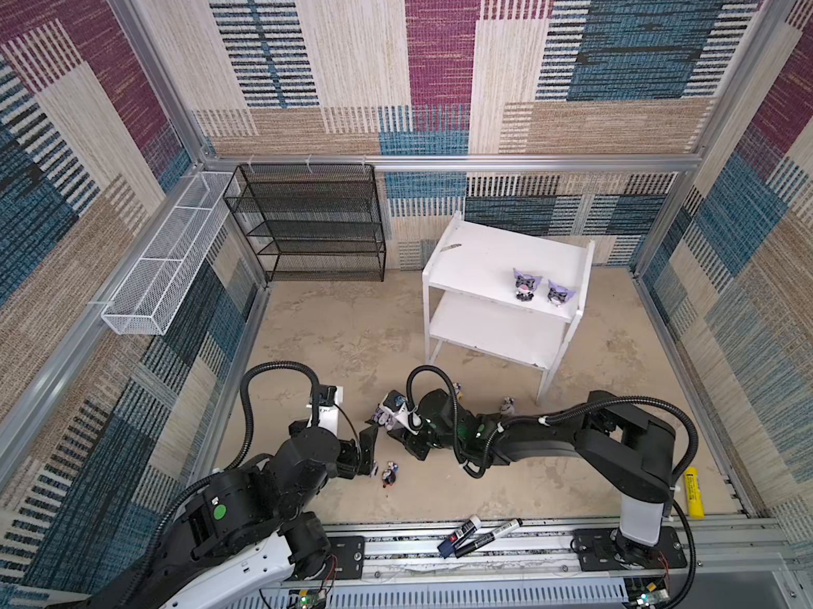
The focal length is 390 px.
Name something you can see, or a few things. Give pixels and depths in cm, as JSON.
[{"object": "purple hood Kuromi figure", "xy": [557, 295], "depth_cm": 68.0}, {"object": "black wire mesh shelf", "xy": [306, 229], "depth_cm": 114.0}, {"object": "white wire mesh basket", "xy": [185, 238], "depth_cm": 82.3}]
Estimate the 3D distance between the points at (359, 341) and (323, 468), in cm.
59.9
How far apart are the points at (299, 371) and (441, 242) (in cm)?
40.4
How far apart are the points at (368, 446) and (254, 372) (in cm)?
22.5
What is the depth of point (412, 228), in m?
1.15
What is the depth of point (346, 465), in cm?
60.0
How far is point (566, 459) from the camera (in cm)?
87.1
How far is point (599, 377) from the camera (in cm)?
100.7
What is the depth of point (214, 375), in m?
1.01
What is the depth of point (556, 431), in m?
0.54
